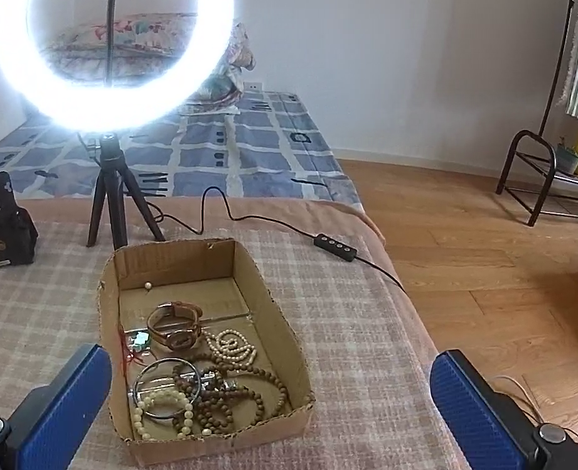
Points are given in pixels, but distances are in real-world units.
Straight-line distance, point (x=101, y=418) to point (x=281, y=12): 162.5 centimeters.
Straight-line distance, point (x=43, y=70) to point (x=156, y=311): 30.1 centimeters.
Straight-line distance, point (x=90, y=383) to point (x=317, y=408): 31.2 centimeters.
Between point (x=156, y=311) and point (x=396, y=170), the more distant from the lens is point (x=396, y=170).
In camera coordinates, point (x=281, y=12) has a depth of 146.5 centimeters.
